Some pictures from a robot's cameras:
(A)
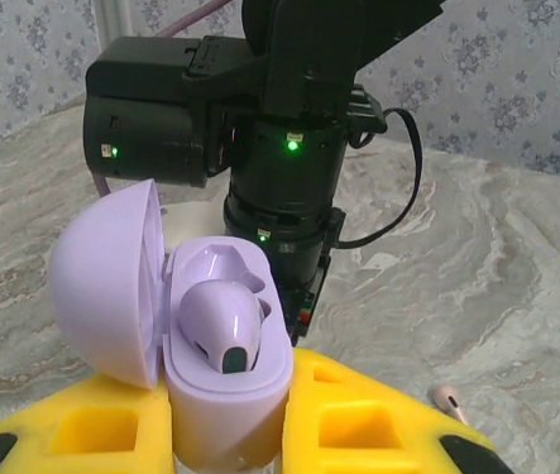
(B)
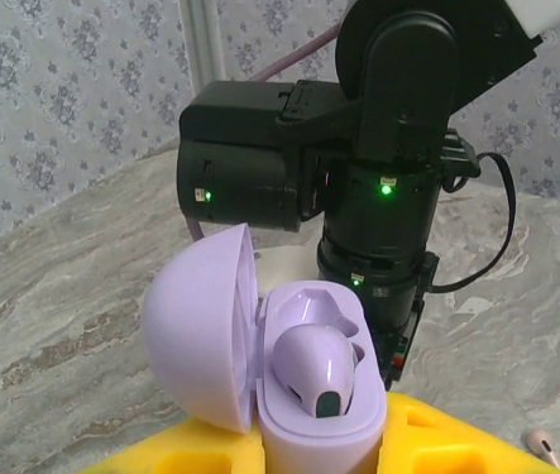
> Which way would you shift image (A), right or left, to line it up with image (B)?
Right
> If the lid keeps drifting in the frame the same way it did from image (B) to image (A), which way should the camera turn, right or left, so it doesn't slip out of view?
Left
